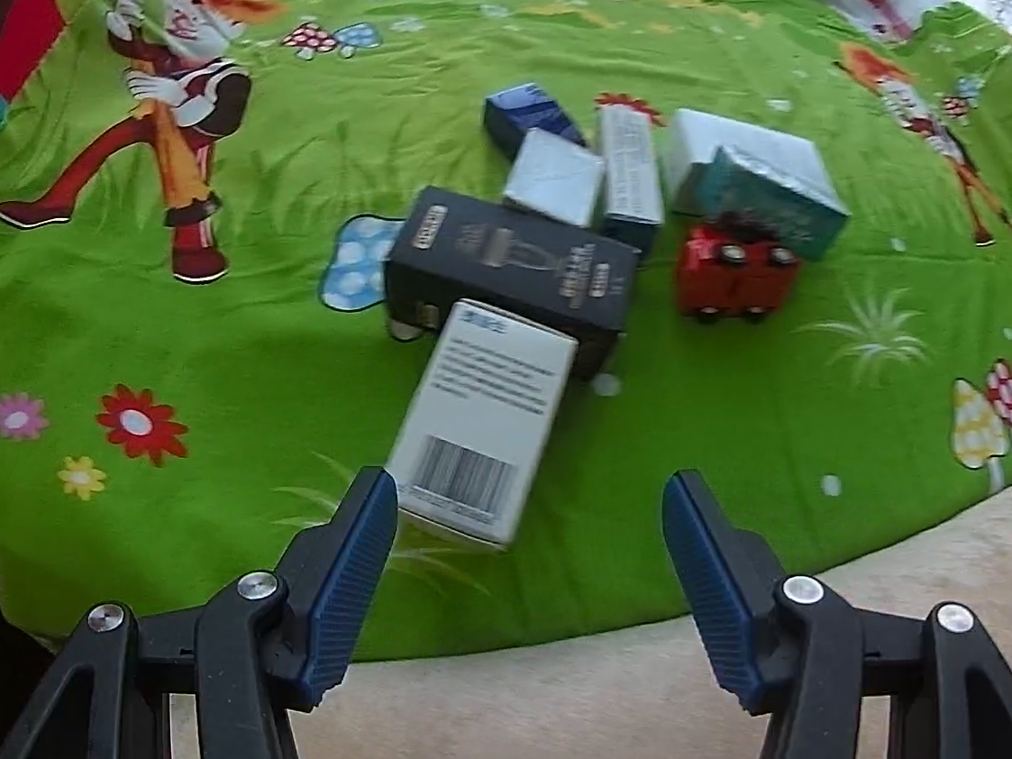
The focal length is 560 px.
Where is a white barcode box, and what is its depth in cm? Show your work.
Location: (463, 463)
Edge pixels: (413, 401), (544, 445)
Size in pixels = sqrt((544 - 413)**2 + (445 - 401)**2) = 138 px
True size ~ 4.0 cm
Distance = focal length * true size / size in pixels = 560 * 4.0 / 138 = 16.2 cm
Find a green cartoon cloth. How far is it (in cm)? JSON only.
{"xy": [177, 365], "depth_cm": 18.5}
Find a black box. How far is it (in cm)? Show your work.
Location: (563, 276)
Edge pixels: (393, 246), (626, 316)
Size in pixels = sqrt((626 - 393)**2 + (316 - 246)**2) = 243 px
True size ~ 8.1 cm
Distance = focal length * true size / size in pixels = 560 * 8.1 / 243 = 18.7 cm
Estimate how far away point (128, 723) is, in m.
0.046
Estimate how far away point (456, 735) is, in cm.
13.0
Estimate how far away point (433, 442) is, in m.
0.155
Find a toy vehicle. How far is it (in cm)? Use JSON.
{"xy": [733, 268], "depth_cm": 21.5}
